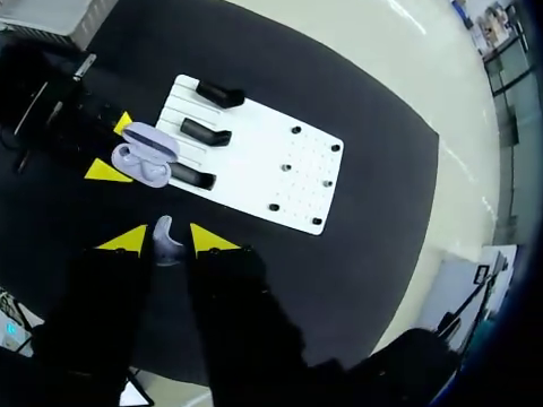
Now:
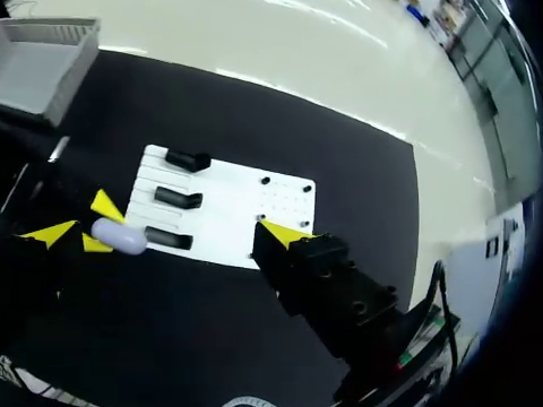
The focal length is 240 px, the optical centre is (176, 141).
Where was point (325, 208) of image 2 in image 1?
[349, 173]
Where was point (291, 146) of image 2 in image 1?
[325, 101]
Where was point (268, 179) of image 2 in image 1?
[299, 129]
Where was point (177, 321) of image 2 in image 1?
[184, 265]
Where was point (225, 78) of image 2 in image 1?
[264, 19]
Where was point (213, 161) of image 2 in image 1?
[246, 99]
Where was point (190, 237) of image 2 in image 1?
[213, 177]
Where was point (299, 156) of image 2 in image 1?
[332, 113]
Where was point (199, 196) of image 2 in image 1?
[228, 133]
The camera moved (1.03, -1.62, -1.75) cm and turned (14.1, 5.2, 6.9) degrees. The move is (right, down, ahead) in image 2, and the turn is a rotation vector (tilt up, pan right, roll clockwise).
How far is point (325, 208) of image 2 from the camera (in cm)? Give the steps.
Match in image 1: (349, 173)
Lens distortion: too large to triangulate
Depth ~ 35.0 cm
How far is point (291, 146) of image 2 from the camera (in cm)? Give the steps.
Match in image 1: (325, 101)
Lens distortion: too large to triangulate
Depth ~ 40.2 cm
